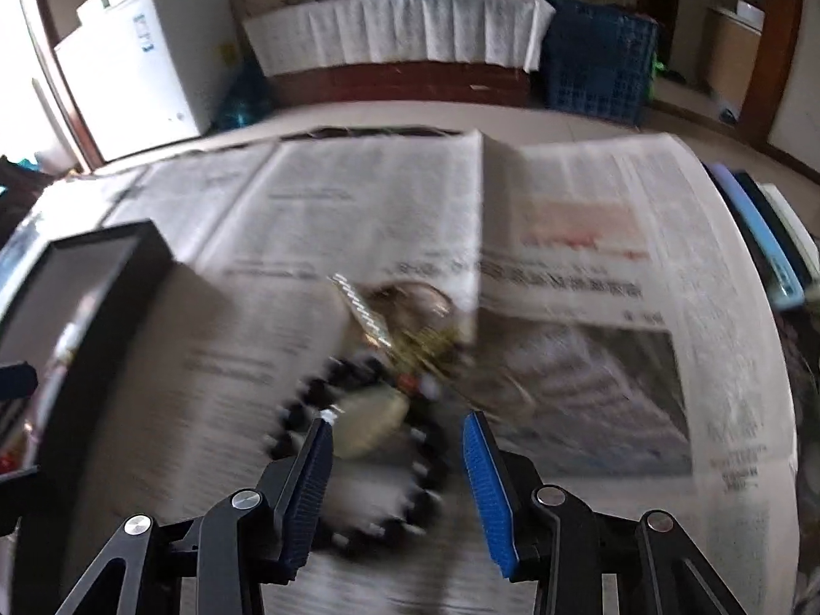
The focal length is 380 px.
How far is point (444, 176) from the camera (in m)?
0.264
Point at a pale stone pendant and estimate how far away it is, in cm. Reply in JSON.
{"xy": [373, 419], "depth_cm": 15.4}
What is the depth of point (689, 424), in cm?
14.5
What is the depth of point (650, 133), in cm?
118.8
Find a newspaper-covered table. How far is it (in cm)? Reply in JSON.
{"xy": [591, 603], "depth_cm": 4.6}
